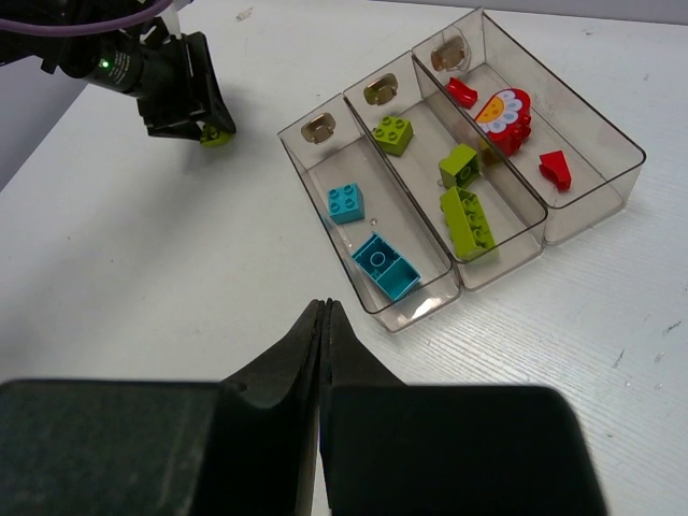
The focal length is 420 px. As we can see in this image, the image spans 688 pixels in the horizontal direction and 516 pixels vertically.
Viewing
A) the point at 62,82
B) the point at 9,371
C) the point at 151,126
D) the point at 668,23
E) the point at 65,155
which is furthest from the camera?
the point at 62,82

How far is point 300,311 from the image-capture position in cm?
41.9

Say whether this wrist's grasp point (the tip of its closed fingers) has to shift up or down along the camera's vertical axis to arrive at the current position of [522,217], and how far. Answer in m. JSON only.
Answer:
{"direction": "up", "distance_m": 0.058}

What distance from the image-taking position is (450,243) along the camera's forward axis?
1.276 feet

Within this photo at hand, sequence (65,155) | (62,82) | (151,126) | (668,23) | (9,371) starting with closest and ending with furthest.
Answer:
(668,23), (151,126), (9,371), (65,155), (62,82)

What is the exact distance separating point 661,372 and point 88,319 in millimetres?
587

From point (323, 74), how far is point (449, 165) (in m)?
0.258

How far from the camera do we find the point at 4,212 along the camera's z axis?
692 millimetres

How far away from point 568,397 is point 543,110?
0.870 ft

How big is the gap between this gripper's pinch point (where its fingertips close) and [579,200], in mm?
243

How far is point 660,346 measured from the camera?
0.988 feet

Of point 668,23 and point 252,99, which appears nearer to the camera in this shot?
point 668,23

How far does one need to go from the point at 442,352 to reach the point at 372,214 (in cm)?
15.7

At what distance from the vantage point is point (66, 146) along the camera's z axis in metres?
0.706

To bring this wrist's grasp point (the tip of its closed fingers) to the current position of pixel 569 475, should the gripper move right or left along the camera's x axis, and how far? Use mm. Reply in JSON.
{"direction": "right", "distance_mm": 22}

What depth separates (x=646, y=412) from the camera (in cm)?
28.9

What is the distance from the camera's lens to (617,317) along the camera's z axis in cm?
31.9

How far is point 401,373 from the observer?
1.180 ft

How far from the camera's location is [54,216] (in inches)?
24.99

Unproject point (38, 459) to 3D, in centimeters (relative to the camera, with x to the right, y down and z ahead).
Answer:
(-2.2, 1.4, 3.0)

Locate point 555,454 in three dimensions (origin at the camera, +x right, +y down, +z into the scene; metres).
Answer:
(0.016, 0.014, 0.031)

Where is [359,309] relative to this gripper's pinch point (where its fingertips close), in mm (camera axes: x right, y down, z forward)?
(21, 26, 248)

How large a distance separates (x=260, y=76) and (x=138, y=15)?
23.7 centimetres

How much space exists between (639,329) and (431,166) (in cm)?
23.2

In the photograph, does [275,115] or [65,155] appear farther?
[65,155]

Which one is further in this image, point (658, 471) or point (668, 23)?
point (668, 23)

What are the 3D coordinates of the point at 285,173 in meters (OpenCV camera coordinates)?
(-0.070, -0.108, 0.500)
